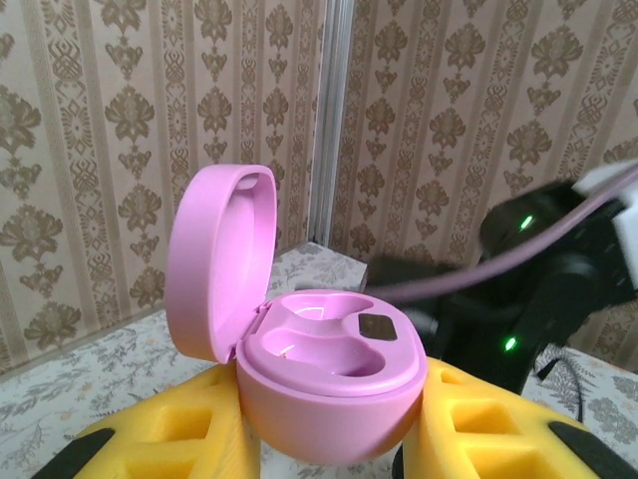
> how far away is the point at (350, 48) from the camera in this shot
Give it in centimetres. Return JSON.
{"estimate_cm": 78.1}
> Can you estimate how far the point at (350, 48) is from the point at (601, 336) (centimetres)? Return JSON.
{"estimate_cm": 70.1}
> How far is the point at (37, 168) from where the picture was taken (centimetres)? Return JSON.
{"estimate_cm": 45.7}
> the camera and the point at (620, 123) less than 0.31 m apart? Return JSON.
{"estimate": false}
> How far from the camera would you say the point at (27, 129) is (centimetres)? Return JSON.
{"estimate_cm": 43.7}
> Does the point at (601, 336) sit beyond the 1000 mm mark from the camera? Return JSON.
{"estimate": false}
